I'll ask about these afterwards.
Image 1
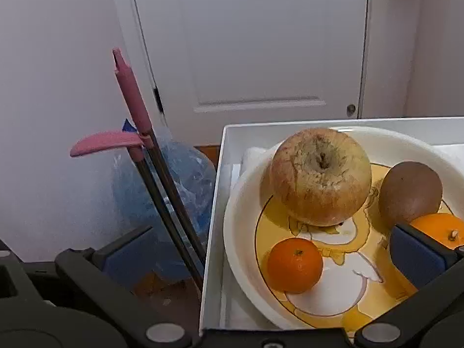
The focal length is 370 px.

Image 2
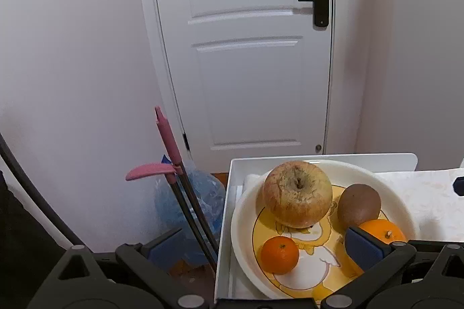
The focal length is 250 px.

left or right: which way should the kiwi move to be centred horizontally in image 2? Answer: left
